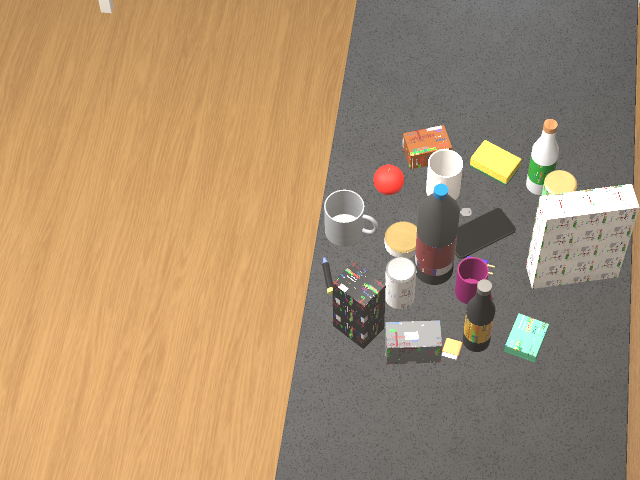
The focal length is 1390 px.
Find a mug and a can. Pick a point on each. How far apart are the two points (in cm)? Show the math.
Mug: at (346, 218), depth ≈ 322.3 cm
Can: at (400, 282), depth ≈ 299.2 cm
Difference across the image ≈ 18.0 cm
Depth difference = 322.3 - 299.2 = 23.1 cm
Straight-line distance = sqrt(difference across the image^2 + depth difference^2) = sqrt(18.0^2 + 23.1^2) = 29.3 cm
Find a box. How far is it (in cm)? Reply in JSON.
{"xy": [358, 305], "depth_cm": 290.0}
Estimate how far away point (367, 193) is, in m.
3.265
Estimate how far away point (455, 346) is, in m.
3.029
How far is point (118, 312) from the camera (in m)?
4.063
